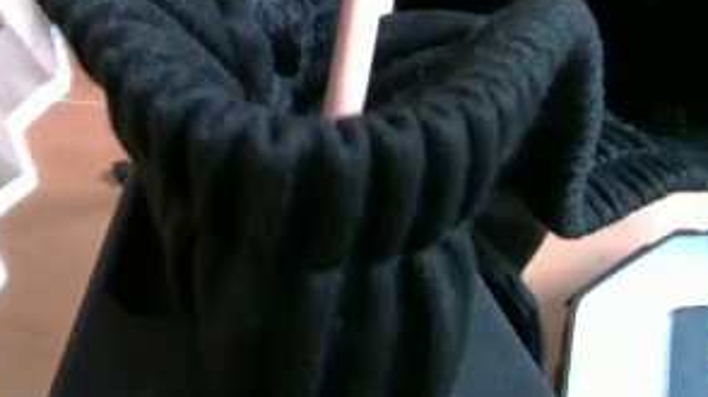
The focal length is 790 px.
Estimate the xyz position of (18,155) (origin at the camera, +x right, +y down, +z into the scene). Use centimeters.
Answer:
(-62.8, -7.6, 139.7)

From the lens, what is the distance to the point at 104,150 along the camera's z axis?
1.400 meters

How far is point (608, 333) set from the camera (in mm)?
1006

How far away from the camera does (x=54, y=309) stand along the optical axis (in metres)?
1.318

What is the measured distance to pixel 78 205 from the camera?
1376mm

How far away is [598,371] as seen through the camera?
99.5 centimetres

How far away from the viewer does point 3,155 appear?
1.335 m

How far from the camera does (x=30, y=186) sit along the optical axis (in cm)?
140.5

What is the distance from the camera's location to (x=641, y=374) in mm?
988

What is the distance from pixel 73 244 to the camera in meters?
1.355
